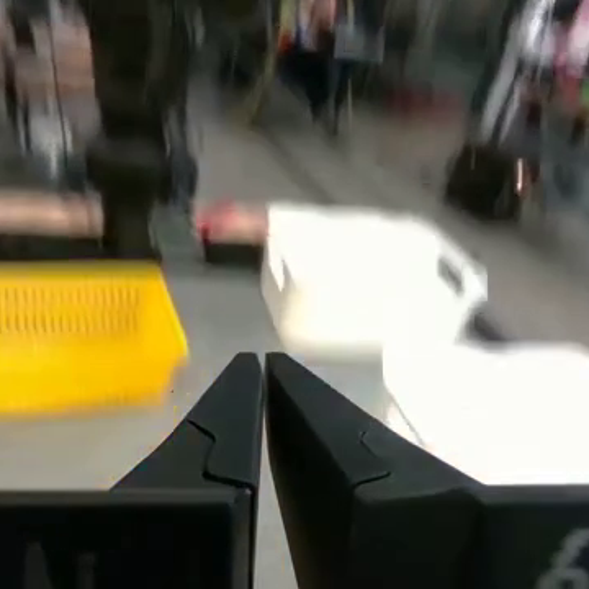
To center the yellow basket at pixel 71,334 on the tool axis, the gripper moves 0.139 meters left and 0.135 meters down.
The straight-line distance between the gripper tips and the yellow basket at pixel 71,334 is 0.368 meters.
